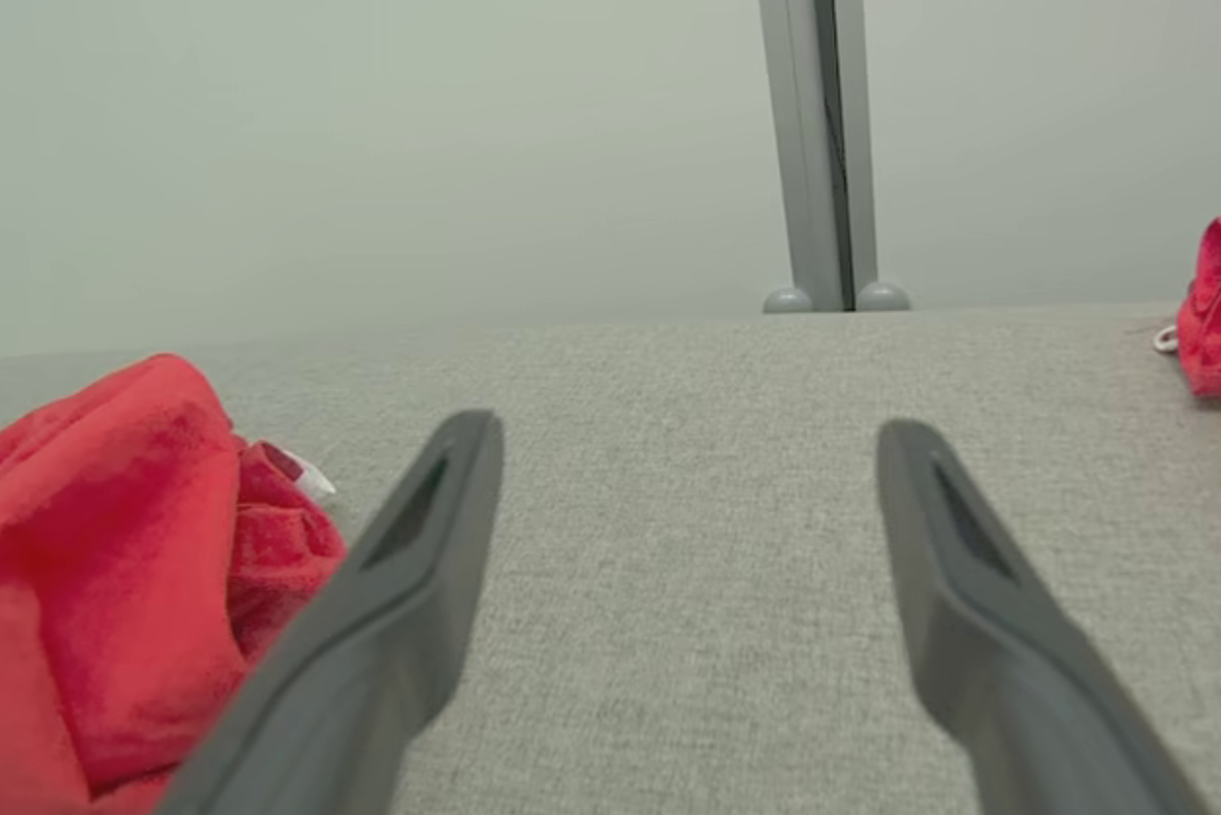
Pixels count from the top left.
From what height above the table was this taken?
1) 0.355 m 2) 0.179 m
2) 0.179 m

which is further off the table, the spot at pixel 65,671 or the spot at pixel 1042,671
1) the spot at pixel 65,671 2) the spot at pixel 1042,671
2) the spot at pixel 1042,671

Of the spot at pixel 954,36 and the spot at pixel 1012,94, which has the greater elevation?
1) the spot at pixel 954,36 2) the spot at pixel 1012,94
1) the spot at pixel 954,36

